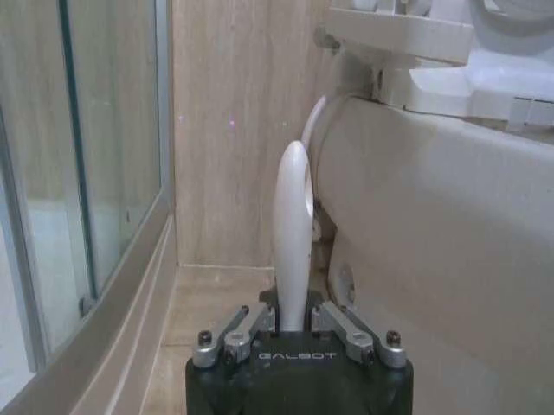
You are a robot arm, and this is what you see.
Of the point at x=209, y=258 and the point at x=162, y=322, the one nearer the lens is the point at x=162, y=322.
Between the point at x=50, y=387 and the point at x=441, y=38, the one lying at greater depth is the point at x=50, y=387.
Relative to the camera, the point at x=243, y=264 sits at a depth of 75 cm.
Weighing the point at x=138, y=311 against the point at x=492, y=177 for camera distance, the nearer is the point at x=492, y=177.
From the point at x=138, y=311 to the point at x=243, y=264 it is 28 cm.
